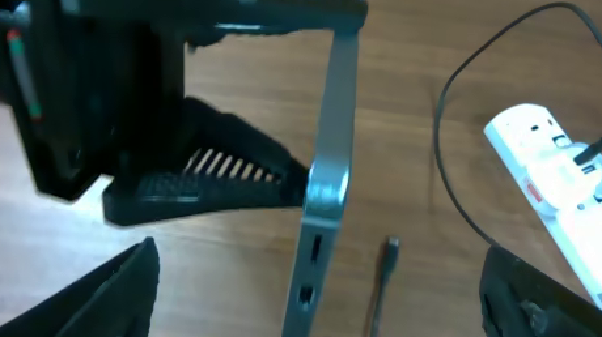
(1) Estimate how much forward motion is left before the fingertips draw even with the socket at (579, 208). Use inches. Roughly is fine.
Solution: 9 inches.
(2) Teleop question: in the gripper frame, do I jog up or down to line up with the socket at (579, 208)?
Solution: Go down.
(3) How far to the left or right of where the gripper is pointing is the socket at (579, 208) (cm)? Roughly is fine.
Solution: About 23 centimetres to the right, I think.
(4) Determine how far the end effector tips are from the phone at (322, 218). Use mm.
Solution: My estimate: 22 millimetres.
